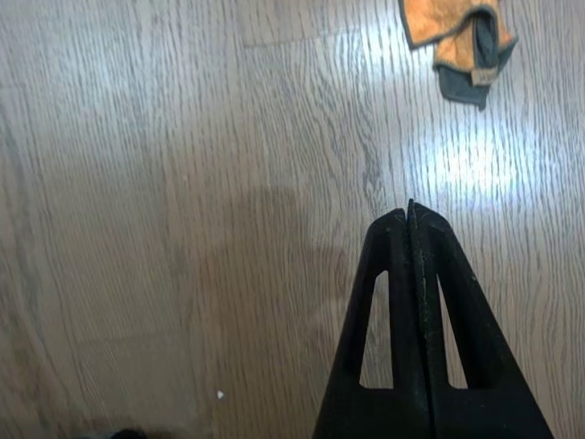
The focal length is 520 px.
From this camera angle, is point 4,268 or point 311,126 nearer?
point 311,126

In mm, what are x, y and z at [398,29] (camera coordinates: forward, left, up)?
(549, -112, 204)

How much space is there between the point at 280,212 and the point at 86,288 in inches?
9.51

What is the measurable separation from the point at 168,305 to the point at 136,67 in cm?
26.6

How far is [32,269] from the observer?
2.083 ft

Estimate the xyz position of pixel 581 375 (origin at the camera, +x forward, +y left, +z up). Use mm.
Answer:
(538, -324, -176)

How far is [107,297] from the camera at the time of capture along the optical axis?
622 millimetres

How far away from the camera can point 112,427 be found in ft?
2.069

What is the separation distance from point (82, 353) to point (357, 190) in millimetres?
373

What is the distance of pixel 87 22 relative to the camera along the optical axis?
0.606 meters

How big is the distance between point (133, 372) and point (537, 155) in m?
0.520

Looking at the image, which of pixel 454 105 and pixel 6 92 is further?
pixel 6 92

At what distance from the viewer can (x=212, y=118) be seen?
0.589m

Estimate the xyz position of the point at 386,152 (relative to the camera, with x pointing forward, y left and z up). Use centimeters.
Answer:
(55.9, -10.2, 7.5)

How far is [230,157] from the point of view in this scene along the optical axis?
0.588 m

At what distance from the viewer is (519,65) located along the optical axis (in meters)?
0.531

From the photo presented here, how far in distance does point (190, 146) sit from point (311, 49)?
17.0 cm

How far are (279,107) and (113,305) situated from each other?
0.967 ft

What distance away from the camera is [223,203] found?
592 millimetres

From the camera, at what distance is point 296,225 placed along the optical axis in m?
0.580
